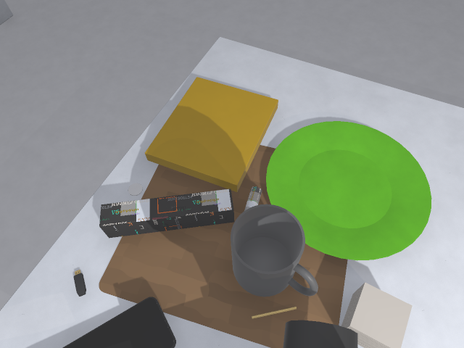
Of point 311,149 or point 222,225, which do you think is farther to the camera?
point 311,149

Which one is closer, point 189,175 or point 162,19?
point 189,175

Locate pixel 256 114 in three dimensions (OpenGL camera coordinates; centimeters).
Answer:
(4.5, 11.1, -65.0)

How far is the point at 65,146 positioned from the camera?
148.5 cm

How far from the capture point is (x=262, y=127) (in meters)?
0.63

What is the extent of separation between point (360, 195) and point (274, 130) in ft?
0.64

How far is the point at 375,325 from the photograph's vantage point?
418mm

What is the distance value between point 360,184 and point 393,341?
0.25 m

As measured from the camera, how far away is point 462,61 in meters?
1.70

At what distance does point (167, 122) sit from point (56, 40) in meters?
1.61

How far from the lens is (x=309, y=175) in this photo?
1.961 ft

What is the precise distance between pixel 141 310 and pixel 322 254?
273 mm

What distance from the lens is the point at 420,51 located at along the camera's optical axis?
175.5cm

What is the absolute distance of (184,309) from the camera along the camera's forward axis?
489mm

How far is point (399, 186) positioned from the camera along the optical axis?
0.58 meters

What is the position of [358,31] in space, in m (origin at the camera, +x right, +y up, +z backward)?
(0.668, 0.752, -1.851)

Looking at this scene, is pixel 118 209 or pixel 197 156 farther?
pixel 197 156
